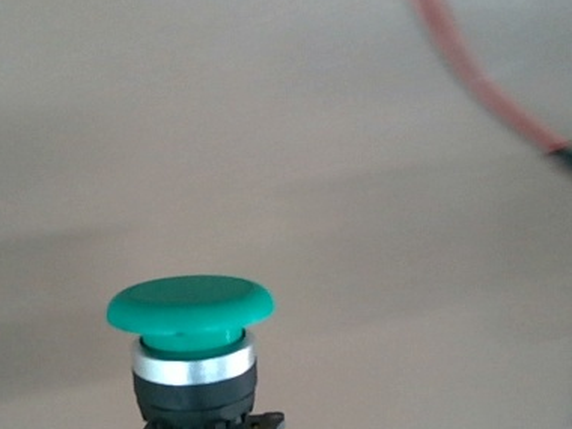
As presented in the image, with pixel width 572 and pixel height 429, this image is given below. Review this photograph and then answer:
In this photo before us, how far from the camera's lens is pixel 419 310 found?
1.059 ft

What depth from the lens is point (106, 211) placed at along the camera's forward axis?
26.5cm

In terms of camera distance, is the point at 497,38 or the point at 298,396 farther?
the point at 298,396

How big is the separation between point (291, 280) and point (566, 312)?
169mm

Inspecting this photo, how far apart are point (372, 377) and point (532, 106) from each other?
0.16m

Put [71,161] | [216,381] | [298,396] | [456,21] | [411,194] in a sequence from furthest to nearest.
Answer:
[298,396] → [411,194] → [456,21] → [71,161] → [216,381]

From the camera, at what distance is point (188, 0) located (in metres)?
0.25

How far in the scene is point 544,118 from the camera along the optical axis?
0.30 m

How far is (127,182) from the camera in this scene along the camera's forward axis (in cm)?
26.4

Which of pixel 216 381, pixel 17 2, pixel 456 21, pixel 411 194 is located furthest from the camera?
pixel 411 194

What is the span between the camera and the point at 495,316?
336 millimetres

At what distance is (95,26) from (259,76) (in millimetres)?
72

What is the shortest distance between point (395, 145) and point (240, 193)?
0.258 feet

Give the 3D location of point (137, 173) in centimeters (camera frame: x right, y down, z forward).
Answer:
(-6.8, -1.8, 26.4)

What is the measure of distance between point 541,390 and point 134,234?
10.41 inches

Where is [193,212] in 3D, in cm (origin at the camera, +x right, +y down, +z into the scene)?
(-4.4, 0.0, 27.6)

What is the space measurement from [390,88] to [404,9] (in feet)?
0.11

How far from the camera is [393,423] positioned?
0.34m

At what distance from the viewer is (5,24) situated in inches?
9.20

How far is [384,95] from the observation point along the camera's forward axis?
28.2cm

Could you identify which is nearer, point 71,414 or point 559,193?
point 71,414

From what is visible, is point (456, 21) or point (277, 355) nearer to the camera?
point (456, 21)

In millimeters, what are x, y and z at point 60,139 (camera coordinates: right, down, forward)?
(-98, -33, 251)
